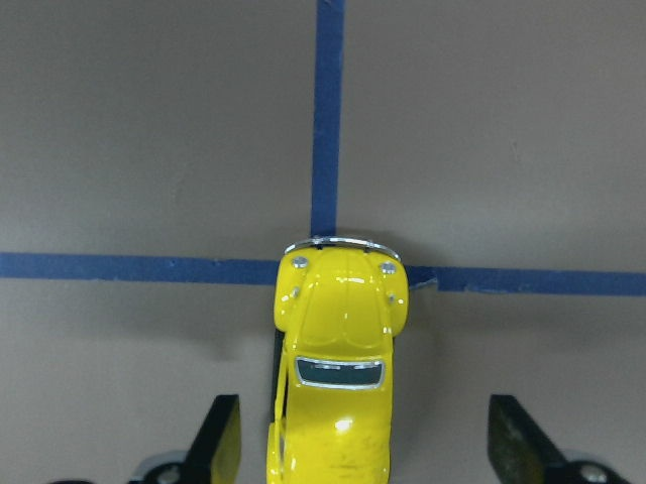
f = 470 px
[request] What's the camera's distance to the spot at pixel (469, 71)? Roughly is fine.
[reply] 0.17 metres
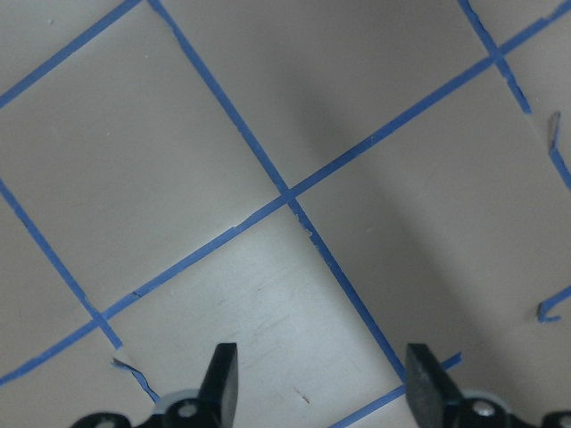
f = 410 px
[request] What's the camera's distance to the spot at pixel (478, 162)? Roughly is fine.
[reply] 0.41 metres
